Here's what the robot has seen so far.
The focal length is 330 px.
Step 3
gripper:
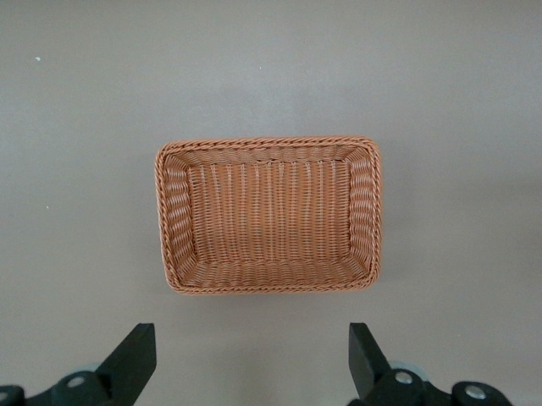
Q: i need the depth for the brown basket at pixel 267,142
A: 19.3 in
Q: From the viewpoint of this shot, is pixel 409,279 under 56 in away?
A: Yep
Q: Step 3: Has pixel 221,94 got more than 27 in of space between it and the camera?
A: Nope
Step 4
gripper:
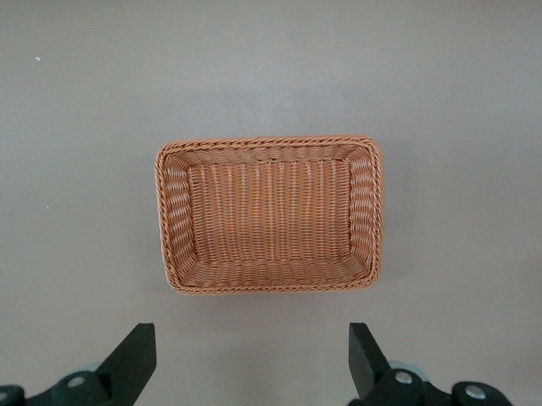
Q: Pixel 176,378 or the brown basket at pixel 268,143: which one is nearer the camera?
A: The brown basket at pixel 268,143
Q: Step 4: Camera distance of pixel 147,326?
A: 5.9 in
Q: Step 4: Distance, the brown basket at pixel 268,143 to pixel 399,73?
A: 9.9 in
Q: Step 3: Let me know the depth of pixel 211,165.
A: 21.7 in
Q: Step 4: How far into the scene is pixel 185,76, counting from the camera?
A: 21.0 in
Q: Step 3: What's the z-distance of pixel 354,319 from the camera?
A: 23.6 in
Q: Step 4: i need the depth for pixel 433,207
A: 22.4 in
